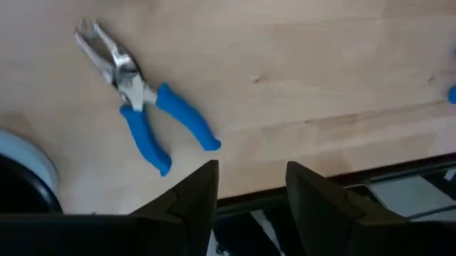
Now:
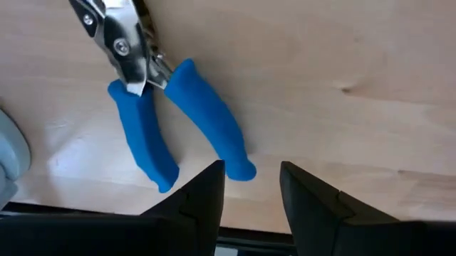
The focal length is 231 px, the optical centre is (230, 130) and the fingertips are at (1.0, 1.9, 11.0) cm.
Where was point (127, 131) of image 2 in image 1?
[136, 136]
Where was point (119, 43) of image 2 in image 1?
[125, 81]
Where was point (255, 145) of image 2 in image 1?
[216, 128]
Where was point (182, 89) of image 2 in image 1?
[166, 99]
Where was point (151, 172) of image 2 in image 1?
[155, 161]
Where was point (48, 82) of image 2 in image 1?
[70, 117]
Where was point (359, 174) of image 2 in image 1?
[282, 130]
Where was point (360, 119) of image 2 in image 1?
[270, 95]
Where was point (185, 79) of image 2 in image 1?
[166, 93]
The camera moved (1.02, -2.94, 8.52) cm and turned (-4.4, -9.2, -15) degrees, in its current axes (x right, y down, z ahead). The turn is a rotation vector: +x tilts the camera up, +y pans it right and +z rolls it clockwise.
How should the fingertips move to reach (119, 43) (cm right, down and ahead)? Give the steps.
Same point in image 1: (125, 81)
Lens distortion: small
Without the rotation = (125, 81) rotated by (4.4, 9.2, 15) degrees = (182, 45)
Parallax in x = 182 - 119 = 63 px
Pixels from centre = 182 - 230 = -48 px
Depth = (focal length * move right - pixels from centre * move ahead) / parallax = (231 * 1.02 - (-48) * 8.52) / 63 = (235.62 - (-408.96)) / 63 = 644.58 / 63 = 10.2 cm
Right of the camera = (x - centre x) * depth / focal length = (119 - 230) * 10.2 / 231 = -4.9 cm
Down from the camera = (y - centre y) * depth / focal length = (43 - 130) * 10.2 / 231 = -3.8 cm
From the fingertips = (right, down, depth) - fingertips = (-4.9, -3.8, 10.2) - (1.0, 1.9, 11.0) = (-5.9, -5.7, -0.8) cm
If I closed now, would that point be between the fingertips? no
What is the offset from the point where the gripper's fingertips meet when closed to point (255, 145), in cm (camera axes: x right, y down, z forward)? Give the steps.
Same point in image 1: (216, 128)
Lens distortion: small
Without the rotation = (216, 128) rotated by (4.4, 9.2, 15) degrees = (256, 112)
Parallax in y = 112 - 145 = -33 px
Pixels from centre = 112 - 130 = -18 px
Depth = (focal length * move down - pixels from centre * move ahead) / parallax = (231 * (-2.94) - (-18) * 8.52) / (-33) = (-679.14 - (-153.36)) / (-33) = -525.78 / (-33) = 15.9 cm
Right of the camera = (x - centre x) * depth / focal length = (255 - 230) * 15.9 / 231 = 1.7 cm
Down from the camera = (y - centre y) * depth / focal length = (145 - 130) * 15.9 / 231 = 1.0 cm
From the fingertips = (right, down, depth) - fingertips = (1.7, 1.0, 15.9) - (1.0, 1.9, 11.0) = (0.7, -0.9, 4.9) cm
If I closed now, would that point be between the fingertips? no
